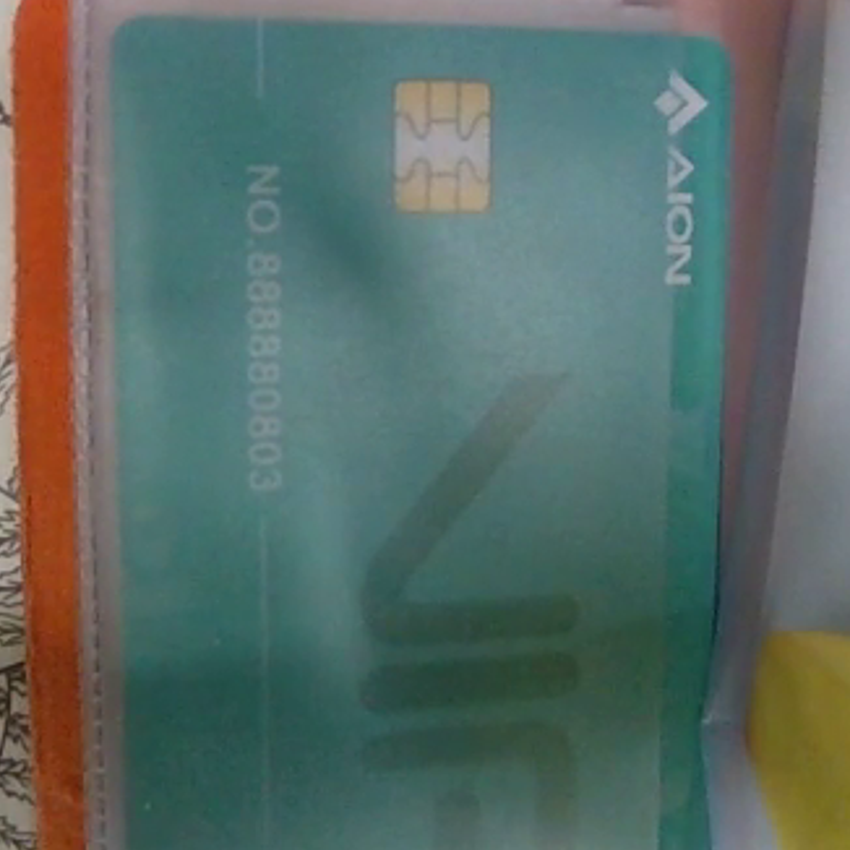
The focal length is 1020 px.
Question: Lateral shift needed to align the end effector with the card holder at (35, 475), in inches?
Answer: 1.1 in to the left

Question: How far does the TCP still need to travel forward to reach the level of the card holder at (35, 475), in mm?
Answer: 5 mm

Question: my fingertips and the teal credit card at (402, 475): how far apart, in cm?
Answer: 2.3 cm

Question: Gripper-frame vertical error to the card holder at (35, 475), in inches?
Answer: 0.8 in up

